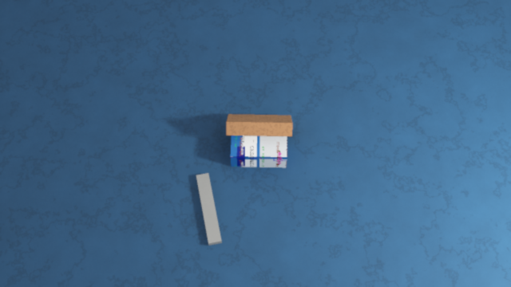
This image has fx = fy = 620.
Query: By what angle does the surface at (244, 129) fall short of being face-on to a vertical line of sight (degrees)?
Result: 44
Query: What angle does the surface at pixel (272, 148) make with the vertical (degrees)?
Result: 90
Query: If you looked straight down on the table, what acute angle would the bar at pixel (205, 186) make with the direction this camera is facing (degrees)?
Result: 12
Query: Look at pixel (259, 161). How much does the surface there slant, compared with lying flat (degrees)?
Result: 90
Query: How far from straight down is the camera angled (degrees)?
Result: 30
